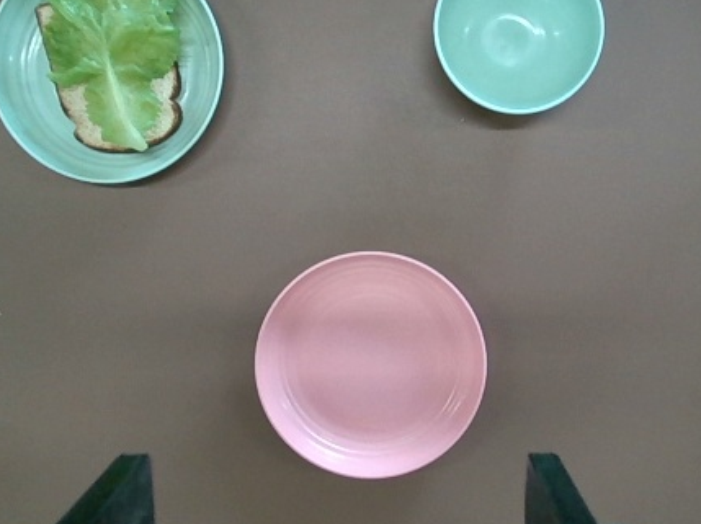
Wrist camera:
Input: what is distance of the green bowl seen at (x=518, y=17) to the camera
I need it in inches.
Output: 21.1 inches
Input: Camera-to-pink plate seen at (x=370, y=345) range? I need it in inches.
Output: 22.2 inches
Input: Would the pink plate seen at (x=370, y=345) make it through a 4.6 inches-wide passage?
Output: no
Input: Measure the straight-line distance from the pink plate seen at (x=370, y=345) to the green bowl seen at (x=518, y=17). I need it in inches.
Output: 12.3 inches
